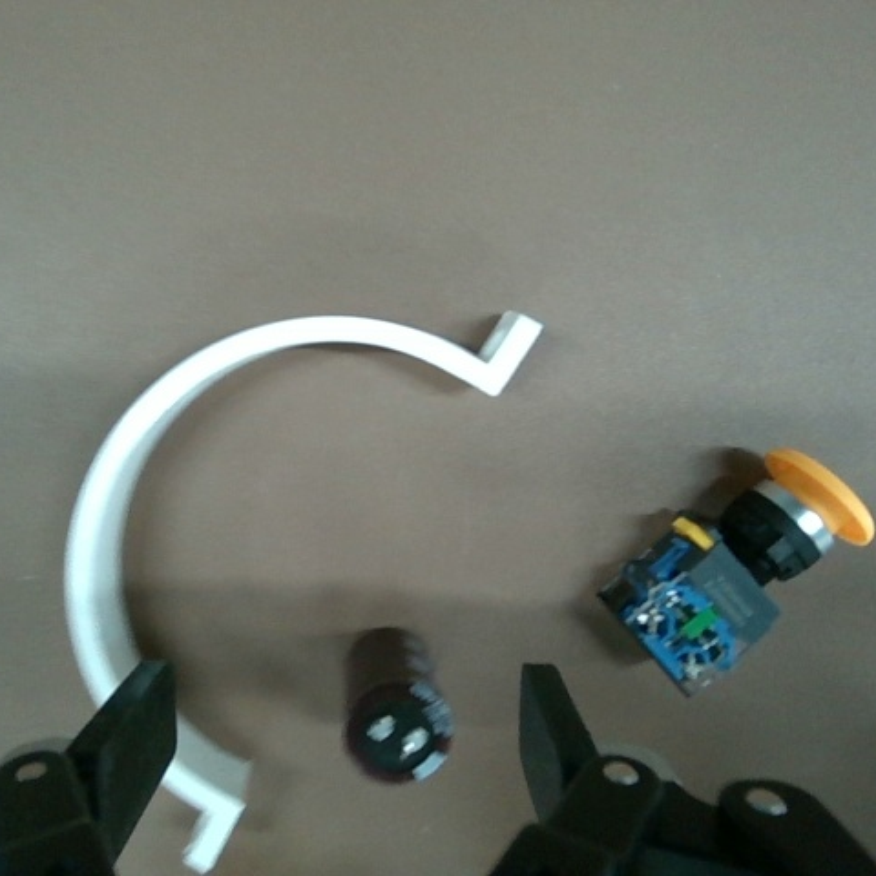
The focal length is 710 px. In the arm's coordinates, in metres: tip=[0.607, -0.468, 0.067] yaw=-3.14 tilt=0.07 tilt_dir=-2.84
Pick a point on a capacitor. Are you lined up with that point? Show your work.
Capacitor: pixel (398, 729)
Spot straight below the gripper: (346, 620)
Offset right in the picture ≈ 0.014 m
Offset up in the picture ≈ -0.015 m
Picture right, in the arm's axes = (cos(yaw), sin(yaw)) = (cos(-3.14), sin(-3.14)) = (-1.000, -0.002)
Picture up, in the arm's axes = (-sin(yaw), cos(yaw)) = (0.002, -1.000)
Move = offset right * picture right + offset up * picture up = 0.014 * (-1.000, -0.002) + (-0.015) * (0.002, -1.000) = (-0.014, 0.015) m
Goal = tip + move = (0.607, -0.468) + (-0.014, 0.015) = (0.593, -0.453) m
Distance to move = sqrt((-0.014)^2 + 0.015^2) = 0.021 m
Lined up (within 0.02 m)? 0.021 >= 0.02, so no
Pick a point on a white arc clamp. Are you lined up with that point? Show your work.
White arc clamp: pixel (205, 776)
Spot straight below the gripper: (346, 620)
Offset right in the picture ≈ -0.044 m
Offset up in the picture ≈ -0.041 m
Picture right, in the arm's axes = (cos(yaw), sin(yaw)) = (cos(-3.14), sin(-3.14)) = (-1.000, -0.002)
Picture up, in the arm's axes = (-sin(yaw), cos(yaw)) = (0.002, -1.000)
Move = offset right * picture right + offset up * picture up = -0.044 * (-1.000, -0.002) + (-0.041) * (0.002, -1.000) = (0.044, 0.041) m
Goal = tip + move = (0.607, -0.468) + (0.044, 0.041) = (0.651, -0.427) m
Distance to move = sqrt(0.044^2 + 0.041^2) = 0.060 m
Lined up (within 0.02 m)? 0.060 >= 0.02, so no
